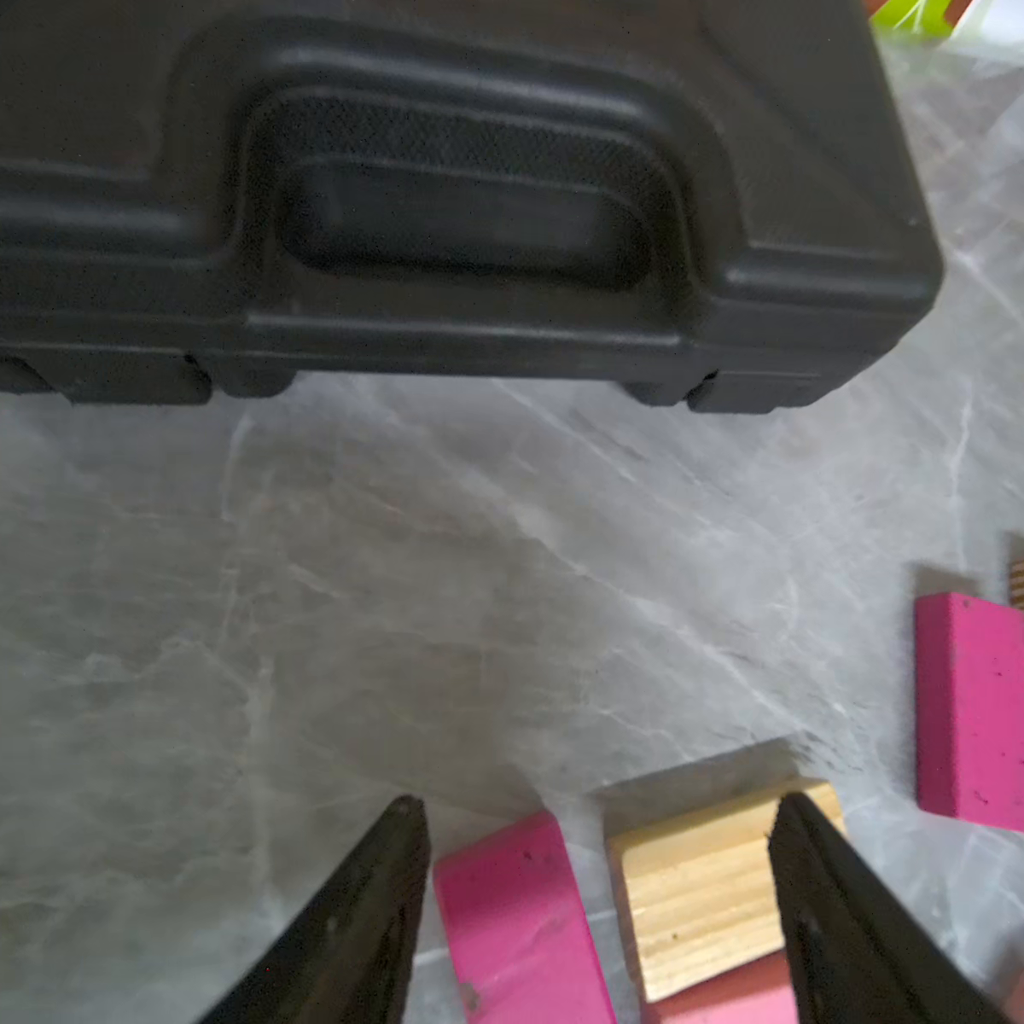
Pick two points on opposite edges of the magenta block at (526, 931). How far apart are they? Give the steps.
Real size ~ 2.9 cm
Opposite edges: (449, 954), (585, 915)
Size in pixels = sqrt((585 - 449)**2 + (954 - 915)**2) = 141 px
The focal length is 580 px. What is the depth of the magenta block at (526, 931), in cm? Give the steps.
Distance = focal length * real size / size in pixels = 580 * 2.9 / 141 = 11.9 cm
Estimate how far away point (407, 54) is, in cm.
11.7
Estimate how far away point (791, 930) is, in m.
0.08
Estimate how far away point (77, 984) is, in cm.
11.2
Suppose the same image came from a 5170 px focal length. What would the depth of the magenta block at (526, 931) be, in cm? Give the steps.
Distance = focal length * real size / size in pixels = 5170 * 2.9 / 141 = 106.3 cm
